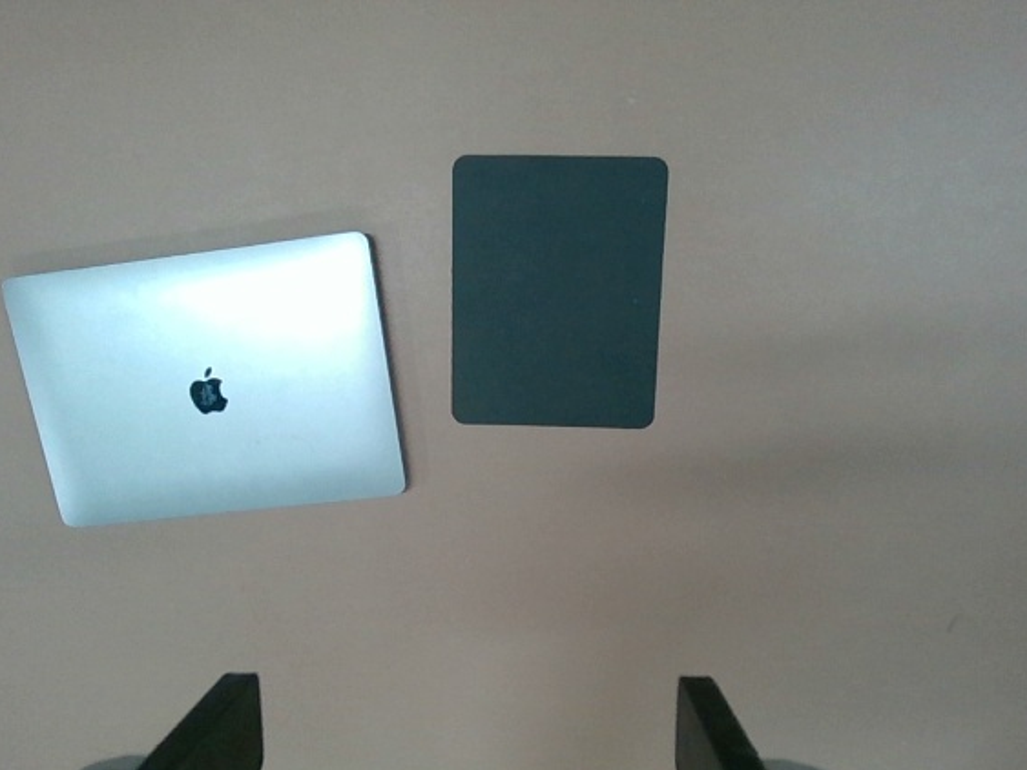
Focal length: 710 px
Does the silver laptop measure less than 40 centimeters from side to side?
yes
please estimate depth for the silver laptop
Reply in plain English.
Looks like 57.9 centimeters.
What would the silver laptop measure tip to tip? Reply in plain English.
It's about 30.8 centimeters long.
